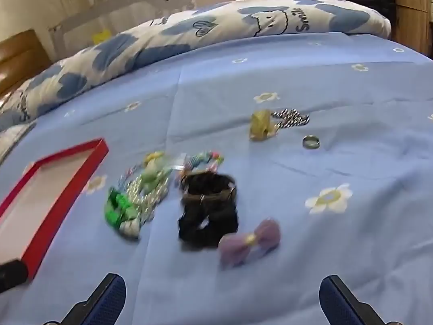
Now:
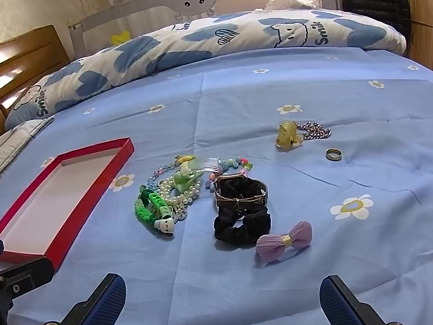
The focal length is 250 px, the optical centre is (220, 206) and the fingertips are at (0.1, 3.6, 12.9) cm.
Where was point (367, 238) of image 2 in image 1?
[345, 233]
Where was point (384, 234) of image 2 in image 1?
[365, 227]
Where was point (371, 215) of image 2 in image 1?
[349, 207]
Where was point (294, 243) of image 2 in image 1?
[261, 242]
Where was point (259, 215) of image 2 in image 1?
[225, 213]
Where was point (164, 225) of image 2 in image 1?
[129, 227]
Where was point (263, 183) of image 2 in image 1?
[232, 177]
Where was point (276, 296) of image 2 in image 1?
[242, 301]
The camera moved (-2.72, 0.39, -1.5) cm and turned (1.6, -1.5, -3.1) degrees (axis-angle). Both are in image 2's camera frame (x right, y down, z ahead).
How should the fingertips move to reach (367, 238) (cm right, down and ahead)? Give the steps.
Match in image 1: (345, 233)
Lens distortion: too large to triangulate
Depth ≈ 19.4 cm
Right of the camera ≈ 13.1 cm
Down from the camera ≈ 2.9 cm
From the fingertips = (right, down, depth) - fingertips = (13.1, 2.9, 19.4) - (0.1, 3.6, 12.9) = (13.0, -0.7, 6.5) cm
Between the fingers? no
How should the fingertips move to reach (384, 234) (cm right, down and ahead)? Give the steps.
Match in image 1: (365, 227)
Lens distortion: too large to triangulate
Depth ≈ 19.3 cm
Right of the camera ≈ 15.1 cm
Down from the camera ≈ 2.6 cm
From the fingertips = (right, down, depth) - fingertips = (15.1, 2.6, 19.3) - (0.1, 3.6, 12.9) = (15.0, -1.0, 6.4) cm
Between the fingers? no
